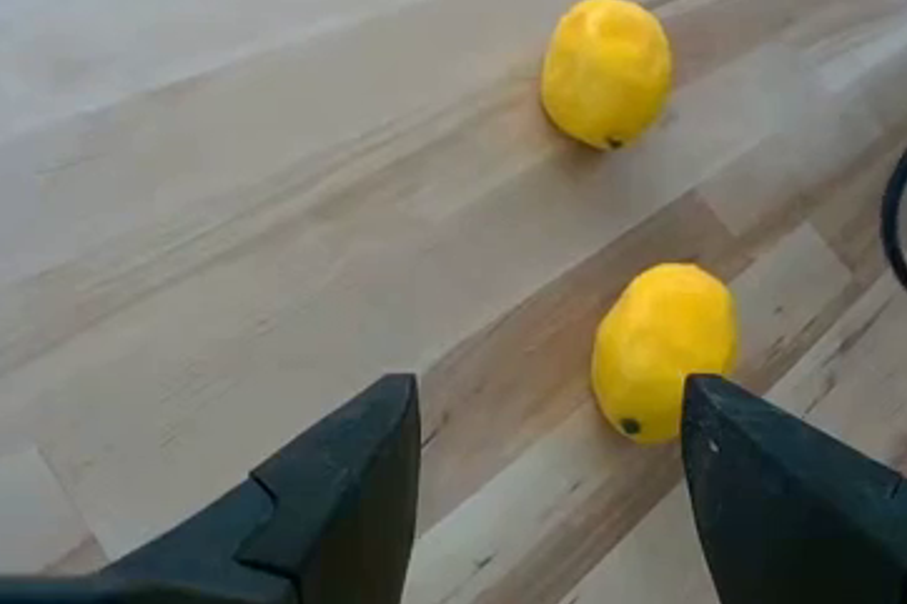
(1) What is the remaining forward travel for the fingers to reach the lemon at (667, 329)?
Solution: 15.0 centimetres
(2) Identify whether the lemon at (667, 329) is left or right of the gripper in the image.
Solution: right
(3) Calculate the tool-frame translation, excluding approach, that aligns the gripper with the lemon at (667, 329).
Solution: right by 4.9 centimetres, down by 5.3 centimetres
